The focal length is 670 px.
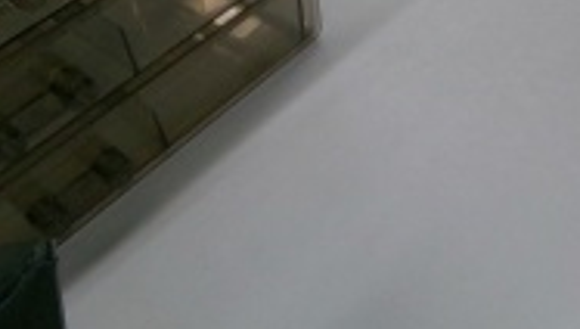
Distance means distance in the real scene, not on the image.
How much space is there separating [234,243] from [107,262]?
4.2 centimetres

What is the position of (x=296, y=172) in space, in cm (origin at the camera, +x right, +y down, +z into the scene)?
(0.2, 0.3, 23.3)

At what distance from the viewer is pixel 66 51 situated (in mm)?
192

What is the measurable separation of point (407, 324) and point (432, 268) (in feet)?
0.068

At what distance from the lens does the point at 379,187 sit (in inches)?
8.88

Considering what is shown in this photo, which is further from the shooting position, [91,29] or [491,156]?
[491,156]

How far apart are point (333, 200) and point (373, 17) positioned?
0.096 metres

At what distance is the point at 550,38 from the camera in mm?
265

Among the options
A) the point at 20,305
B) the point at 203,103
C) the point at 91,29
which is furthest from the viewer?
the point at 203,103

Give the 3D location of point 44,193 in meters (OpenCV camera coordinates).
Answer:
(-0.075, 0.009, 0.207)

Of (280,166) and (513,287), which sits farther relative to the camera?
(280,166)

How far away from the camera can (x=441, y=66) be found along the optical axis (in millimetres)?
260

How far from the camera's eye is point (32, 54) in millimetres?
184

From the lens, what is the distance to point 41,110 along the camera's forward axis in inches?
7.60

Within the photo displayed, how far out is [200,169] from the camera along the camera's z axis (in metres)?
0.238

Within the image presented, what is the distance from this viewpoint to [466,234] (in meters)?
0.210

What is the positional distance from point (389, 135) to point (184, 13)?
0.266 ft

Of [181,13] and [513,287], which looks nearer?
[513,287]

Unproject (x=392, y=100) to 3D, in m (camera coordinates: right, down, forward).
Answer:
(0.038, -0.023, 0.251)

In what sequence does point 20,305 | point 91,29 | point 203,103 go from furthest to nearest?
point 203,103
point 91,29
point 20,305

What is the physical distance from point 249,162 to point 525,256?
0.097m

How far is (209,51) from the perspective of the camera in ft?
0.765

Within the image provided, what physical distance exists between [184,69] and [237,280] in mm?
73
